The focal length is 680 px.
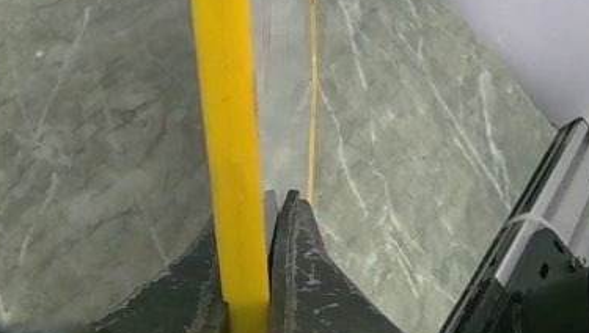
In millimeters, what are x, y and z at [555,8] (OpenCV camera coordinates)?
(237, -144, 608)

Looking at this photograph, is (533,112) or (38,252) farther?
(533,112)

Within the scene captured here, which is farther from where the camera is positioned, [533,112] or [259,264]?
[533,112]

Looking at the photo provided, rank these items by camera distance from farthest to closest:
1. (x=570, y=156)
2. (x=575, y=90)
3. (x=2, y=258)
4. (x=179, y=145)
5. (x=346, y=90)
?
1. (x=575, y=90)
2. (x=570, y=156)
3. (x=346, y=90)
4. (x=179, y=145)
5. (x=2, y=258)

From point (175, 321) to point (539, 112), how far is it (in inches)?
22.93

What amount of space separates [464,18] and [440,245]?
0.281 m

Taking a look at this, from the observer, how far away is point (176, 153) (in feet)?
1.148

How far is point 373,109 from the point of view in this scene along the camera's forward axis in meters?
0.467

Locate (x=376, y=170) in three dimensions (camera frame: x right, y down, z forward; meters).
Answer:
(0.052, 0.002, 0.437)

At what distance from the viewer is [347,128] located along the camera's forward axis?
0.441m

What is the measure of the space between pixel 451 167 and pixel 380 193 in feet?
0.277

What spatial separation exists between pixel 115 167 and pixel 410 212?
0.196 metres

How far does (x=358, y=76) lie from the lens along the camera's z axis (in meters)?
0.476

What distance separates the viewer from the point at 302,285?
3.70 inches

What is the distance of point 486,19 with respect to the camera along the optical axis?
25.04 inches

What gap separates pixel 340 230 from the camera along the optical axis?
0.392m

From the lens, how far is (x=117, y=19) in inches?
14.60

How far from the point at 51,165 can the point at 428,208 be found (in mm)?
246

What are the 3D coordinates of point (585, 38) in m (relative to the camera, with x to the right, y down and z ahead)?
(0.264, -0.117, 0.609)

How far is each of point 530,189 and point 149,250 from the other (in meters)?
0.339

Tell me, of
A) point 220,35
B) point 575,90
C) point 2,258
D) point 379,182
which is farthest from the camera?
point 575,90

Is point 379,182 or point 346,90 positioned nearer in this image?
point 379,182

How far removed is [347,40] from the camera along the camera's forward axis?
1.607ft
